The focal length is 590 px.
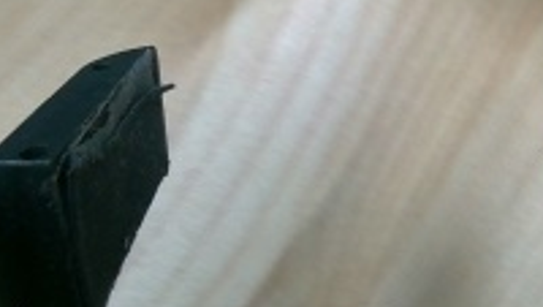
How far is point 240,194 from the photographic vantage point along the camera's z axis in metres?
0.142

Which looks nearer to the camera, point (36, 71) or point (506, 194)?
point (506, 194)

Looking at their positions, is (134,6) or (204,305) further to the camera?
(134,6)

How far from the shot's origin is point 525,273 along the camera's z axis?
12.6 cm

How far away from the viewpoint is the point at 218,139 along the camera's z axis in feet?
0.485

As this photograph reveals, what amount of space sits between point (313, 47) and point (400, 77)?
0.024 meters

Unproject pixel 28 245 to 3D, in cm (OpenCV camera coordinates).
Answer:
(-3.0, 1.1, 7.8)

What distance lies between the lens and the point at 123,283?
5.50 inches

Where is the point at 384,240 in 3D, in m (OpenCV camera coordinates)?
(0.026, 0.019, 0.133)

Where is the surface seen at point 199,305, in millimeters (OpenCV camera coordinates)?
(-15, 33, 135)

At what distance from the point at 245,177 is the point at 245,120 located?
0.015m

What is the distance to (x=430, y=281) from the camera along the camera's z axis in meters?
0.129

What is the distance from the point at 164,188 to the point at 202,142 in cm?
1.4

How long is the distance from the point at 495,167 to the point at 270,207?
2.11 inches

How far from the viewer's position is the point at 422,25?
14.9 cm

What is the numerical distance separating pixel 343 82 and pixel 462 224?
0.147ft

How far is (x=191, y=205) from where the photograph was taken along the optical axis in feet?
0.470

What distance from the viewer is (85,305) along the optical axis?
0.267 ft

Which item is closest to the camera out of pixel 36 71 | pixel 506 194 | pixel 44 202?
pixel 44 202

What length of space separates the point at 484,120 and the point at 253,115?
5.7 cm

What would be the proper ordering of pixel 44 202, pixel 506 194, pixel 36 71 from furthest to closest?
pixel 36 71, pixel 506 194, pixel 44 202

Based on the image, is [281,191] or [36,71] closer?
[281,191]

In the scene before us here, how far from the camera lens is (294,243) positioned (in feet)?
0.448
